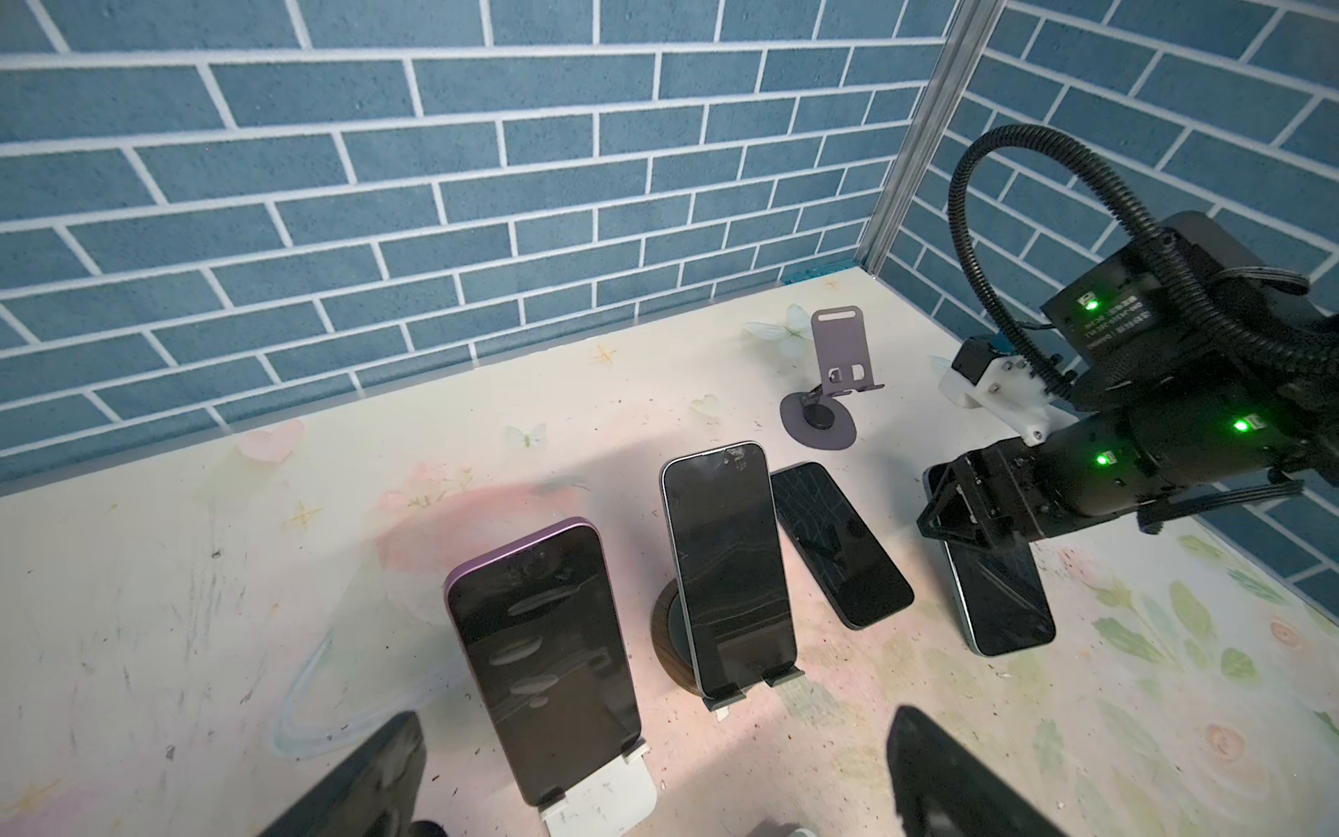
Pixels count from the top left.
depth of the purple phone @ column 527, row 597
[A] 314 millimetres
[B] 209 millimetres
Answer: B
need width of the purple phone @ column 527, row 597
[A] 16 millimetres
[B] 33 millimetres
[C] 68 millimetres
Answer: C
Estimate how far from the lens the black phone @ column 862, row 582 is.
[A] 392 millimetres
[B] 718 millimetres
Answer: A
For this image, determine the depth of the purple-grey stand @ column 816, row 420.
[A] 507 millimetres
[B] 163 millimetres
[C] 348 millimetres
[D] 238 millimetres
Answer: A
